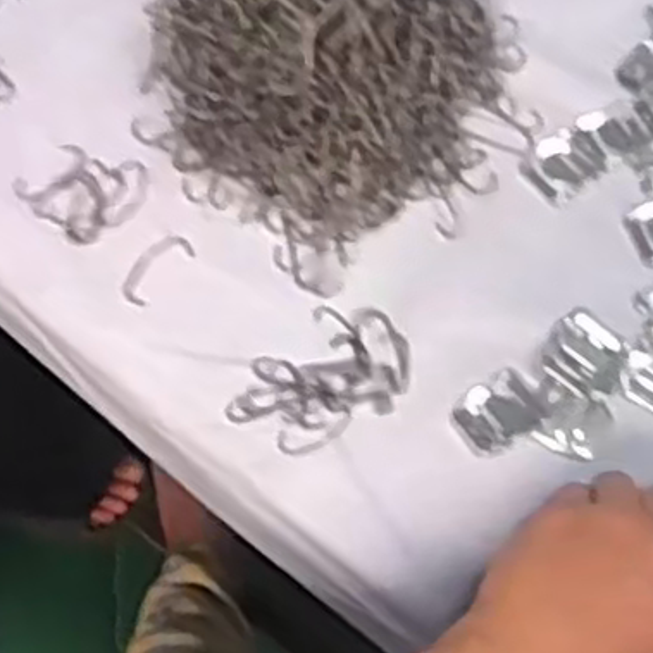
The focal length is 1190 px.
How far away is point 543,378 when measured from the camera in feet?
1.749

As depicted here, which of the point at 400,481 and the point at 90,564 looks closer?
the point at 400,481

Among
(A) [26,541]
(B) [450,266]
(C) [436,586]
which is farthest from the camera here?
(A) [26,541]

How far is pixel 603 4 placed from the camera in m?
0.627

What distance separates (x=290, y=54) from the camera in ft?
1.703

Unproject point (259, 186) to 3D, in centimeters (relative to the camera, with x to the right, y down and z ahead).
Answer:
(-3.2, -6.6, 57.6)

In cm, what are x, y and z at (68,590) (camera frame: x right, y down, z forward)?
(-27.8, 28.3, 127.0)

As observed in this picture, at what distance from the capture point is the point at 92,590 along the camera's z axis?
1.279 m

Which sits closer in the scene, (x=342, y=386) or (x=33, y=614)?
(x=342, y=386)

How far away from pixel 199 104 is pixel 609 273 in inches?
8.09

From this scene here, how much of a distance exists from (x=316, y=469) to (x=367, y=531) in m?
0.036

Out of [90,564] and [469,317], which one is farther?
[90,564]

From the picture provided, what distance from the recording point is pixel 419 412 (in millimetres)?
531

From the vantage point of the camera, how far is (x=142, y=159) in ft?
1.931

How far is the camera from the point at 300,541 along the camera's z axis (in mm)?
521

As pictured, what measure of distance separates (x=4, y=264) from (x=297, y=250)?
13.8 centimetres

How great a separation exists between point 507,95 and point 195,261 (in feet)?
0.579

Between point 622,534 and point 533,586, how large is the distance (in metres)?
0.040

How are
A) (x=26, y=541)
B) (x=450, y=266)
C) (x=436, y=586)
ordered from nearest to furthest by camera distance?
(x=436, y=586), (x=450, y=266), (x=26, y=541)

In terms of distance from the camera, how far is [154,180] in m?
0.585

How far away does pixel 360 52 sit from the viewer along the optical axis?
20.71 inches

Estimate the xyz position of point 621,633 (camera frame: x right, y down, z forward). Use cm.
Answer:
(10.3, 10.7, 40.9)

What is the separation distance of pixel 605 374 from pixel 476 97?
156 mm
